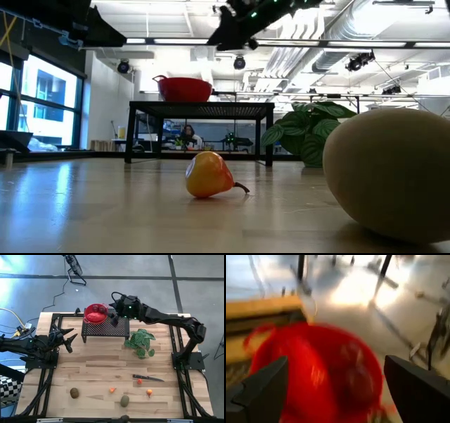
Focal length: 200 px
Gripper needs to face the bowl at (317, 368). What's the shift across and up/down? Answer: Left 15 millimeters / down 72 millimeters.
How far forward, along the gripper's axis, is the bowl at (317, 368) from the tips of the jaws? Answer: About 110 millimeters.
